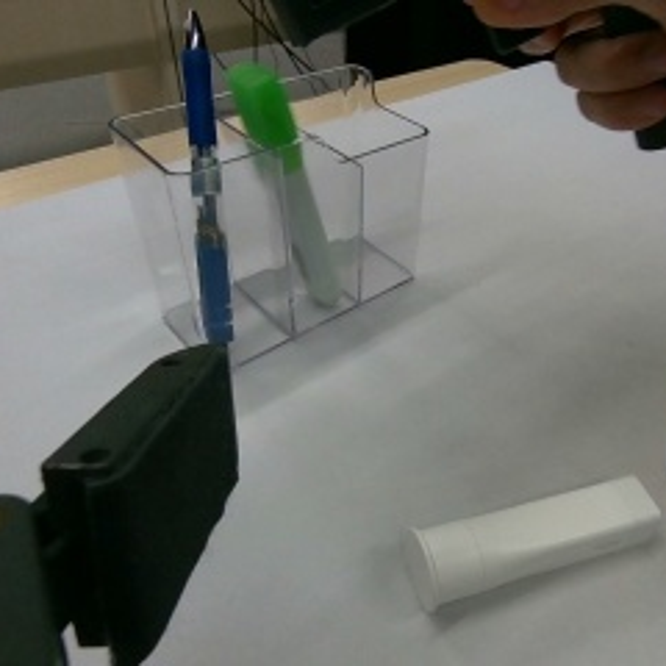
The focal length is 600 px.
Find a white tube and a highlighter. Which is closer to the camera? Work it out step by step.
White tube: at (467, 556), depth ≈ 19.4 cm
Highlighter: at (259, 90), depth ≈ 22.5 cm
Depths: 19.4 < 22.5
Closer: white tube
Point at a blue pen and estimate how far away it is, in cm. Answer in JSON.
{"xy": [198, 62], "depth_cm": 24.7}
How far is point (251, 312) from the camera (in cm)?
26.8
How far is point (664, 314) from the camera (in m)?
0.331
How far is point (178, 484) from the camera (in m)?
0.075
